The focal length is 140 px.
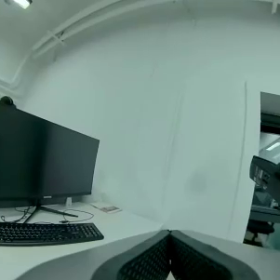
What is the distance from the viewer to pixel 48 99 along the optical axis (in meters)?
2.143

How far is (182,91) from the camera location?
3.506ft

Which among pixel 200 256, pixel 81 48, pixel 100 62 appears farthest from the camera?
pixel 81 48

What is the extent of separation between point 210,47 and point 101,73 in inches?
47.29

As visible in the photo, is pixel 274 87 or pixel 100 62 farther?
pixel 100 62

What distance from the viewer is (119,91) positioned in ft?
4.551

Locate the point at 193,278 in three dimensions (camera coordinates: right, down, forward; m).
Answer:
(0.030, 0.085, 0.057)

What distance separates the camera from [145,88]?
4.095 feet

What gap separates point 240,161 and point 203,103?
491mm

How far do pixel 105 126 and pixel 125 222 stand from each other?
0.868 m

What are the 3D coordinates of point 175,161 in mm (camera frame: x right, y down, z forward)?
(238, 144, 923)

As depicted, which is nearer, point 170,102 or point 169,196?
point 169,196

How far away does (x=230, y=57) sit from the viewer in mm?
981

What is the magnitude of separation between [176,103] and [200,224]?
0.886m

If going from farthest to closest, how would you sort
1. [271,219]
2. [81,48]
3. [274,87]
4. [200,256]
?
[81,48] > [274,87] > [271,219] > [200,256]

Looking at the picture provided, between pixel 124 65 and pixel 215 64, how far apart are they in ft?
3.060

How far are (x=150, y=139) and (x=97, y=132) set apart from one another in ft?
1.854

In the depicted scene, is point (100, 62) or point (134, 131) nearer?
point (134, 131)

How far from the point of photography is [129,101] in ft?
4.204

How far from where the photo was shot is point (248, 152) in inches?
27.99

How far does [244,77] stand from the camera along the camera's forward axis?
2.867ft

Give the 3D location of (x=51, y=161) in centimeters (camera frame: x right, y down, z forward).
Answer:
(-43.3, 9.1, 64.7)

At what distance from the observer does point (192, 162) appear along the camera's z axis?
865mm
